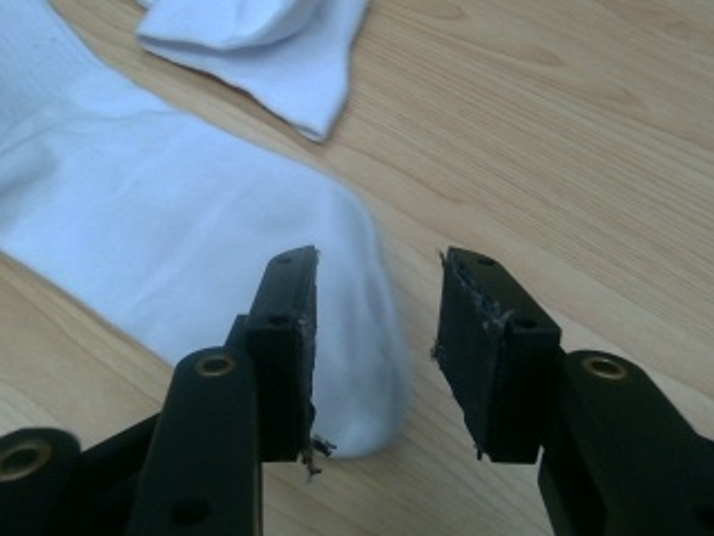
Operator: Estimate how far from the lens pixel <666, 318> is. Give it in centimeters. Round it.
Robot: 17 centimeters
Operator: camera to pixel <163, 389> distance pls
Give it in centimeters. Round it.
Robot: 14 centimeters
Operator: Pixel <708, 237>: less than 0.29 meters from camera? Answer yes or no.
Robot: yes
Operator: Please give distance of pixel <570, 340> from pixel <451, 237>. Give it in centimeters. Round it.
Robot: 5 centimeters
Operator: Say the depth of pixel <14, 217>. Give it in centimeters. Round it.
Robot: 16 centimeters
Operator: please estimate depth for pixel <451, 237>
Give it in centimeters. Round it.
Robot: 18 centimeters
